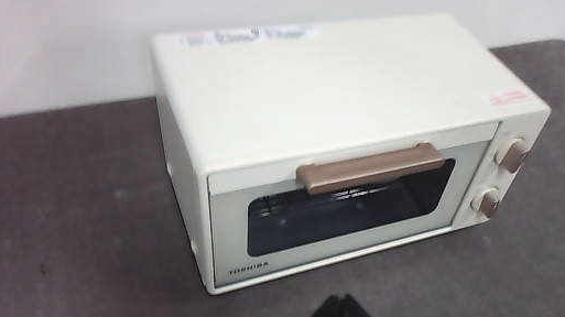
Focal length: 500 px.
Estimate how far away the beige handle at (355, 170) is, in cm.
46.2
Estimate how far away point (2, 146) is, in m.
0.645
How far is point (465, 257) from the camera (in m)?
0.637
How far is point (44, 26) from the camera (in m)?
0.615
